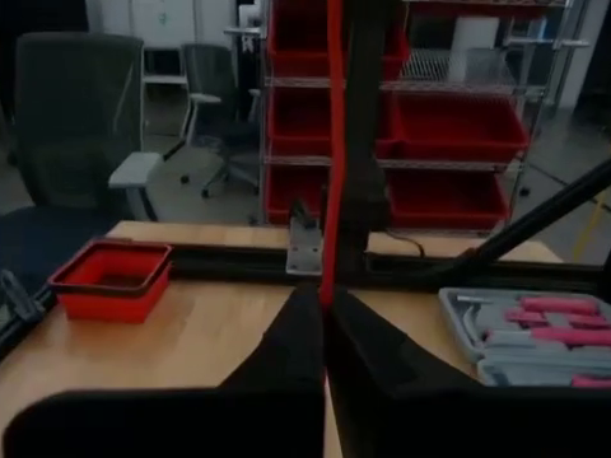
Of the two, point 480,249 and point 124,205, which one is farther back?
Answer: Point 124,205
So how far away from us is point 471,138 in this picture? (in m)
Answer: Roughly 1.98 m
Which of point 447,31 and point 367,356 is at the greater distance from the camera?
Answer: Point 447,31
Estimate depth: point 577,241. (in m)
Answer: Roughly 2.51 m
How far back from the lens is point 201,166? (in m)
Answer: Roughly 3.60 m
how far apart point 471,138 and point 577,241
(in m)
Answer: Roughly 1.12 m
